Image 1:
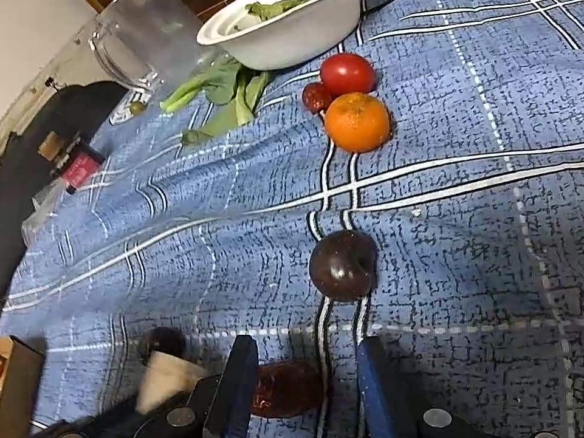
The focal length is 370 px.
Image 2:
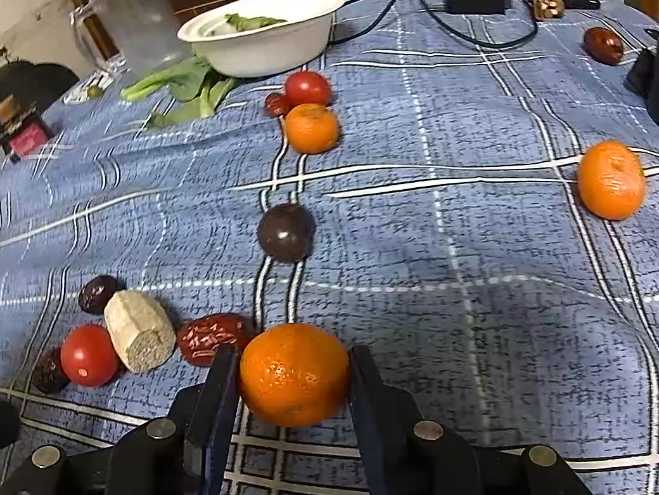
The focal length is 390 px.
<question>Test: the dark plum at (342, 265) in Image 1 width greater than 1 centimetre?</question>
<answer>yes</answer>
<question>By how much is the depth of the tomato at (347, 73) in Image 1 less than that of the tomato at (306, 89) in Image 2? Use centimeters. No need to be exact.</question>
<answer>5 centimetres</answer>
